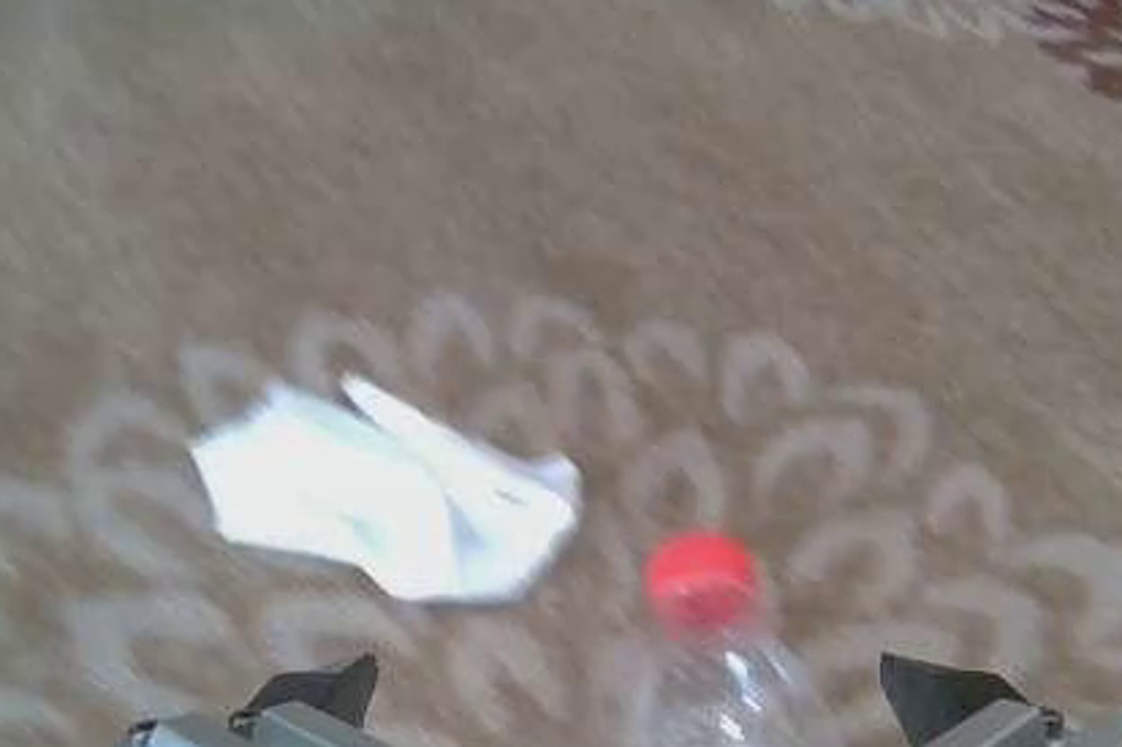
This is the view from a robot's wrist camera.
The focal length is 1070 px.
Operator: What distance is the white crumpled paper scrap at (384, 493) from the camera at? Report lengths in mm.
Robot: Close to 334 millimeters.
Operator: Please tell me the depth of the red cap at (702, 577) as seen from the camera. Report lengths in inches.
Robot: Close to 12.1 inches.
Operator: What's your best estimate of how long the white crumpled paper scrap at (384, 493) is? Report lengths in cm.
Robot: About 12.5 centimeters, I think.
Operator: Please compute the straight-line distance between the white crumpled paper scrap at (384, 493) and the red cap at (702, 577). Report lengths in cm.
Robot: Somewhere around 10.3 centimeters.
